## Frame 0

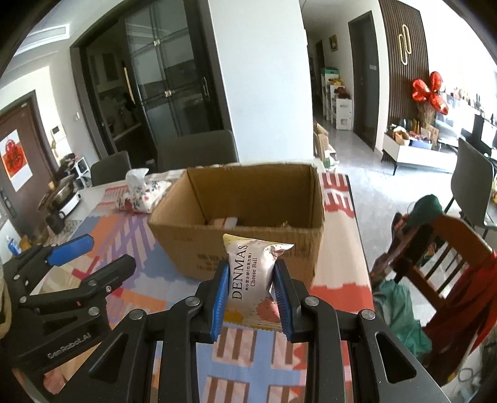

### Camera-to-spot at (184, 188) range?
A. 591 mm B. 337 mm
B.

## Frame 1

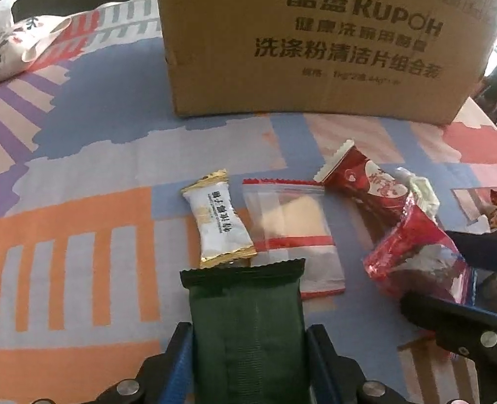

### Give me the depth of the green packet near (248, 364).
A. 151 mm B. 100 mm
B.

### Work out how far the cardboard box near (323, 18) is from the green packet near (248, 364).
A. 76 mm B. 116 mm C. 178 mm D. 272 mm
C.

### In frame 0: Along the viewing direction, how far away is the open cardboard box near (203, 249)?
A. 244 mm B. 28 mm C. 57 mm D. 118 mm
A.

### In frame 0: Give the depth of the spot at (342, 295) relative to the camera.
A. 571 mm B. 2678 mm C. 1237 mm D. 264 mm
D.

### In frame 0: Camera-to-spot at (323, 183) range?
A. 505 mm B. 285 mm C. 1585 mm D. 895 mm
A.

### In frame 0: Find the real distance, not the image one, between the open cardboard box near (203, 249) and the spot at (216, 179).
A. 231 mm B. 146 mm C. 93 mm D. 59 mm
B.

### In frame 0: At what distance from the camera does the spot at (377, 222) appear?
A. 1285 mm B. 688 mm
A.

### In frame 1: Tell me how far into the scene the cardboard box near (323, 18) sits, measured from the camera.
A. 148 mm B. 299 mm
A.

